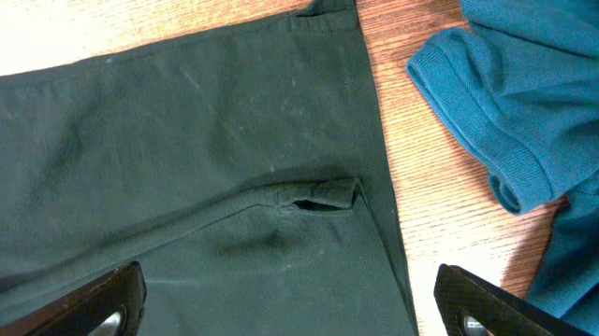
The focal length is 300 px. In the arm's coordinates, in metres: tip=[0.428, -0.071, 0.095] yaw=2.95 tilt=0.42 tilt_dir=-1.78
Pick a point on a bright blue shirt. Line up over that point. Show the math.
Bright blue shirt: pixel (505, 93)
Where the gripper would land: (296, 218)
Offset right in the image: about 0.124 m
Offset up in the image: about 0.078 m
Image right, in the arm's axes = (cos(yaw), sin(yaw)) = (cos(2.95), sin(2.95)) = (-0.982, 0.190)
Image up, in the arm's axes = (-sin(yaw), cos(yaw)) = (-0.190, -0.982)
Move = offset right * image right + offset up * image up = 0.124 * (-0.982, 0.190) + 0.078 * (-0.190, -0.982) = (-0.137, -0.053) m
New position = tip + move = (0.428, -0.071) + (-0.137, -0.053) = (0.291, -0.124) m
Distance to move = sqrt((-0.137)^2 + (-0.053)^2) = 0.147 m
Lined up before moving (within 0.02 m)? 0.147 >= 0.02, so no
